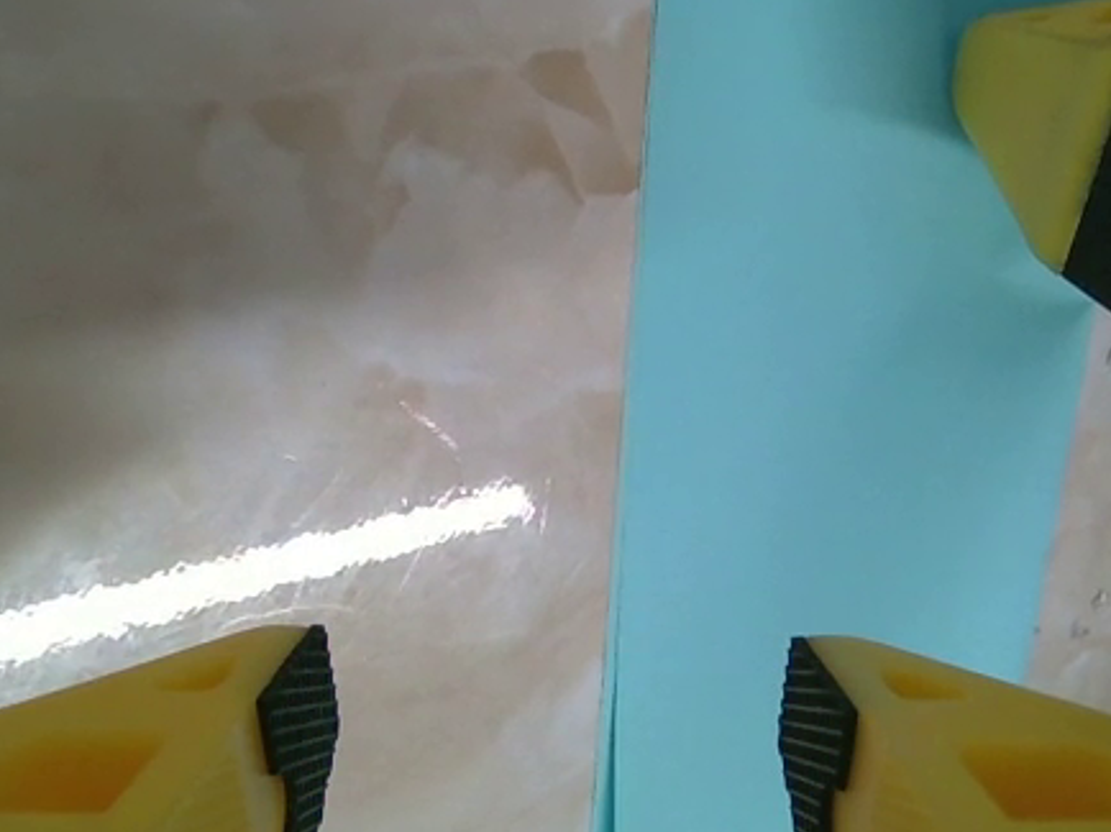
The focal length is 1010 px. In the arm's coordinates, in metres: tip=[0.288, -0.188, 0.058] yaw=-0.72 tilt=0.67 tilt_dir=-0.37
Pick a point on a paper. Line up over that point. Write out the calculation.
Paper: pixel (856, 369)
Spot straight below the gripper: (346, 509)
Error right in the picture ~ 0.100 m
Error up in the picture ~ 0.001 m
Picture right, in the arm's axes = (cos(yaw), sin(yaw)) = (cos(-0.72), sin(-0.72)) = (0.752, -0.659)
Picture up, in the arm's axes = (-sin(yaw), cos(yaw)) = (0.659, 0.752)
Move = error right * picture right + error up * picture up = 0.100 * (0.752, -0.659) + 0.001 * (0.659, 0.752) = (0.076, -0.065) m
Target = tip + move = (0.288, -0.188) + (0.076, -0.065) = (0.364, -0.253) m
Length of the move = sqrt(0.076**2 + (-0.065)**2) = 0.100 m
Lined up before the move (within 0.02 m)? 0.100 >= 0.02, so no
